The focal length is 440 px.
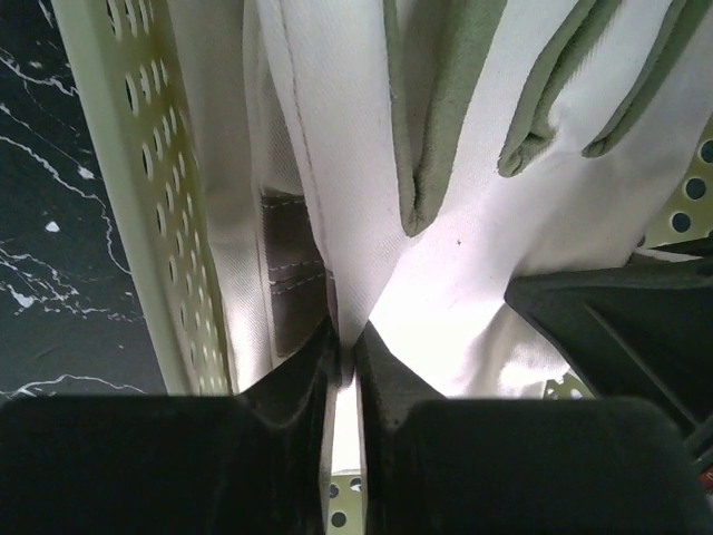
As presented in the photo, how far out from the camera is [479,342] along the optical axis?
0.618 ft

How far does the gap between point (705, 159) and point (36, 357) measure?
0.295m

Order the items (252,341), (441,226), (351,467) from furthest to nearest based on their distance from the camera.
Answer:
(351,467), (252,341), (441,226)

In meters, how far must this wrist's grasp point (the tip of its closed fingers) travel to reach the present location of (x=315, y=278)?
0.019

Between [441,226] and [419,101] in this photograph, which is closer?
[419,101]

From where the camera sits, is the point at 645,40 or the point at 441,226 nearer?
the point at 645,40

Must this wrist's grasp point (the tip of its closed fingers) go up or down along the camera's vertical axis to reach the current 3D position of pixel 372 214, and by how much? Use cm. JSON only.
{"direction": "up", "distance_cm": 3.4}

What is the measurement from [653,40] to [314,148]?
9.0 centimetres

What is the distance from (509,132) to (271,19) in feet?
0.237

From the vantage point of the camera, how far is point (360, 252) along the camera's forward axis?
11.9 cm

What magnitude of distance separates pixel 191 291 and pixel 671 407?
151 millimetres

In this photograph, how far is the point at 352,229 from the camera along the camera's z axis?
11.4 centimetres

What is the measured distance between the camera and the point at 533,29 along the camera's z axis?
0.339ft

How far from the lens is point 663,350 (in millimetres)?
135

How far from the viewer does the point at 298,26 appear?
0.273ft

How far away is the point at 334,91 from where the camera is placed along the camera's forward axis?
9.4cm

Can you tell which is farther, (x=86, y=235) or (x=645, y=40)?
(x=86, y=235)

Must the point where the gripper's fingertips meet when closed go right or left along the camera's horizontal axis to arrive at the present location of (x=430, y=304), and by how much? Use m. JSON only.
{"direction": "right", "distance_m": 0.033}

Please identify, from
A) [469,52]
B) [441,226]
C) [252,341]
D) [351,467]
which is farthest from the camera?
[351,467]

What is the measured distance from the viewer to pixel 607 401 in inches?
1.34

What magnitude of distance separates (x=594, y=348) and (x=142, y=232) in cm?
15.1

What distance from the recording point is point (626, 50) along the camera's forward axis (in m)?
0.108

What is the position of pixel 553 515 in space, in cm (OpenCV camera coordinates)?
(1.4, 1.6, 2.9)

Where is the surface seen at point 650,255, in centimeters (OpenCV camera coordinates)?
(10.2, -0.5, 14.6)

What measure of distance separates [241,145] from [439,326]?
0.341 feet

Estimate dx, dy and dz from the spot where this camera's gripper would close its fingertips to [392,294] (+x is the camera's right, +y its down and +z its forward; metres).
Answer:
(0.017, -0.010, 0.011)

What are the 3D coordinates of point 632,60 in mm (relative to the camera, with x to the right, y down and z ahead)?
(73, -54, 111)
